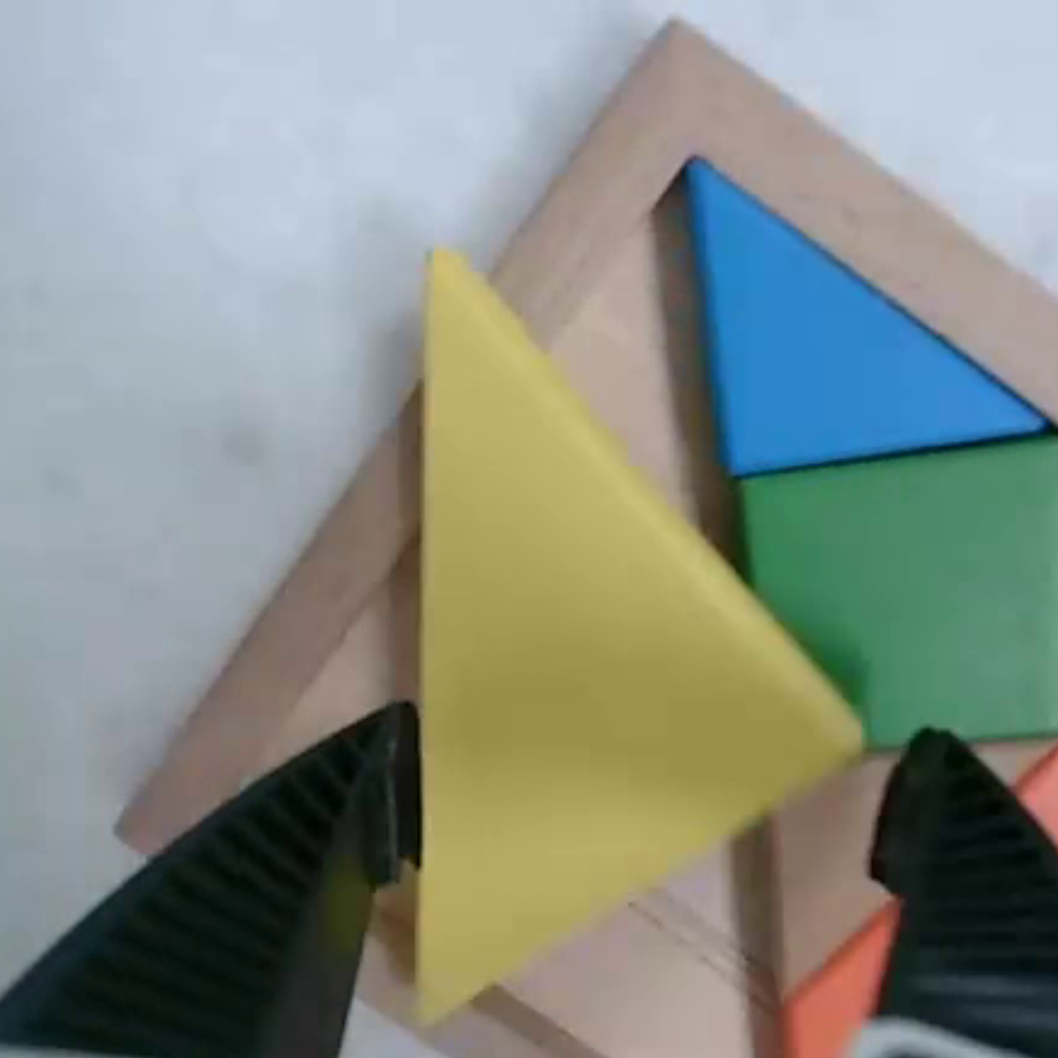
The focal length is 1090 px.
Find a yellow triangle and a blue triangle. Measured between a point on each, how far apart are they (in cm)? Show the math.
Yellow triangle: pixel (622, 709), depth ≈ 12.8 cm
Blue triangle: pixel (826, 374), depth ≈ 12.2 cm
Gap in the image plane ≈ 4.4 cm
Depth gap = 12.8 - 12.2 = 0.6 cm
Straight-line distance = √(gap in the image plane² + depth gap²) = √(4.4² + 0.6²) = 4.4 cm
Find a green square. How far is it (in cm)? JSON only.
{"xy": [918, 571], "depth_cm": 12.7}
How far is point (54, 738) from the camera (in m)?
0.150
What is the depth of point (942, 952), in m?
0.086
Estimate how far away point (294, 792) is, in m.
0.107
